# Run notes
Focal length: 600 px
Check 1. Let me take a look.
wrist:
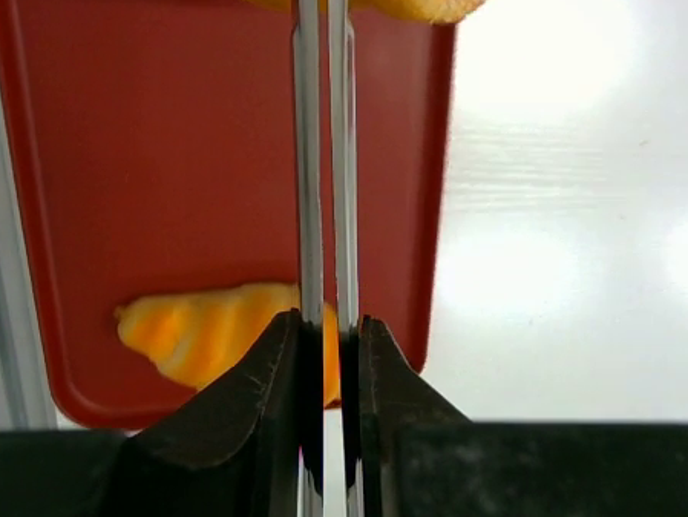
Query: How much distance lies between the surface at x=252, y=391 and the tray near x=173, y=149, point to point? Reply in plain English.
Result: From the surface at x=252, y=391 to the tray near x=173, y=149 it is 241 mm.
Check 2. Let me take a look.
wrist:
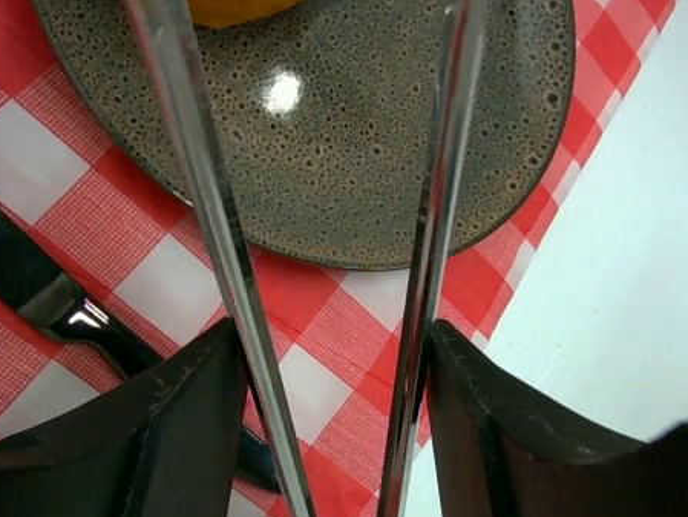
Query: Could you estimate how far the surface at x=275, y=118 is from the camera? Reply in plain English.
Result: The estimated depth of the surface at x=275, y=118 from the camera is 234 mm.
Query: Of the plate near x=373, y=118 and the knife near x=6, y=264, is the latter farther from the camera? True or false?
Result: false
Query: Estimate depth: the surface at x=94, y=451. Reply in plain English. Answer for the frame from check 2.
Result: The depth of the surface at x=94, y=451 is 70 mm.
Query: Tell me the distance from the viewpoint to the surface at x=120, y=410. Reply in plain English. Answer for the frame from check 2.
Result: Seen from the camera, the surface at x=120, y=410 lies at a depth of 90 mm.
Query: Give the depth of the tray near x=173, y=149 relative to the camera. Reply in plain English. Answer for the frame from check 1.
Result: Seen from the camera, the tray near x=173, y=149 lies at a depth of 313 mm.
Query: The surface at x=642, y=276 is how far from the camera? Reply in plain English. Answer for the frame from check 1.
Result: The surface at x=642, y=276 sits 416 mm from the camera.
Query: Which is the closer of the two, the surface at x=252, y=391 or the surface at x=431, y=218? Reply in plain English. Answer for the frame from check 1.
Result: Looking at the surface at x=252, y=391 and the surface at x=431, y=218, the camera sits closer to the surface at x=252, y=391.
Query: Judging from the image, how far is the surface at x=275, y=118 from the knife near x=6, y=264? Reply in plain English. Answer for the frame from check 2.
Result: Measured point to point, the surface at x=275, y=118 and the knife near x=6, y=264 are 106 mm apart.
